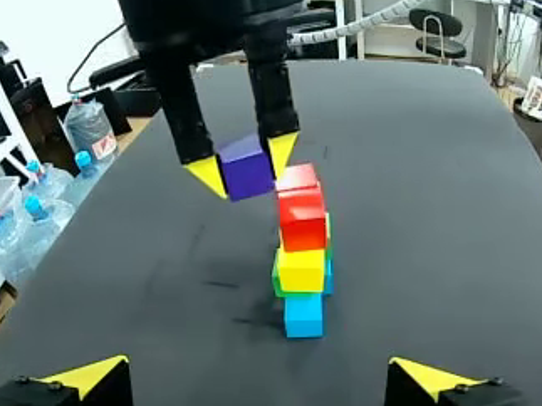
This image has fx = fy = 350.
estimated width of the small purple cube seen at 245,163: 30mm.
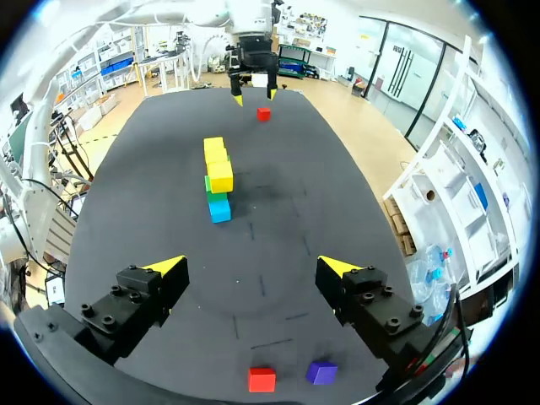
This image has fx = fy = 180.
estimated width of the yellow cube seen at 220,172: 28mm.
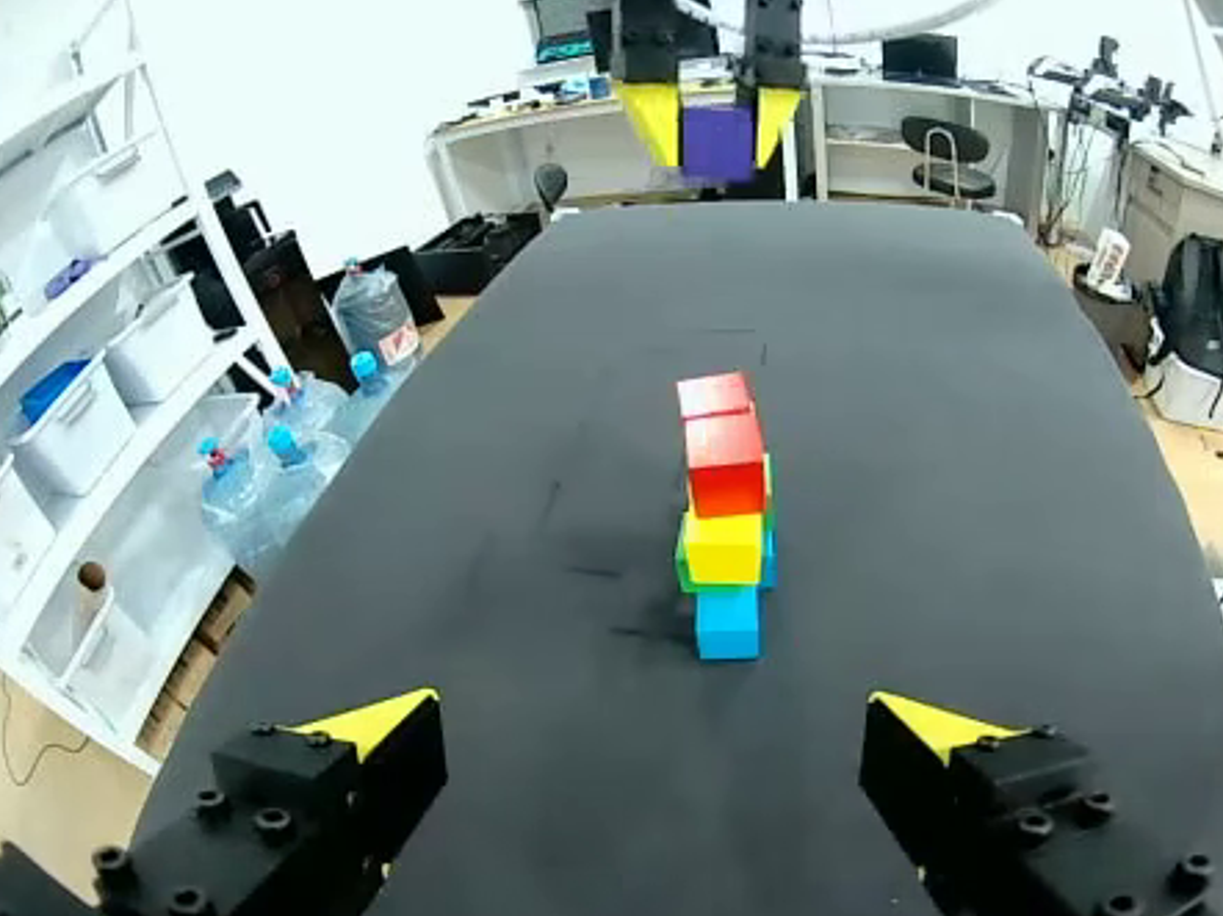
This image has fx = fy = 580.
estimated width of the red cube seen at 723,446: 28mm.
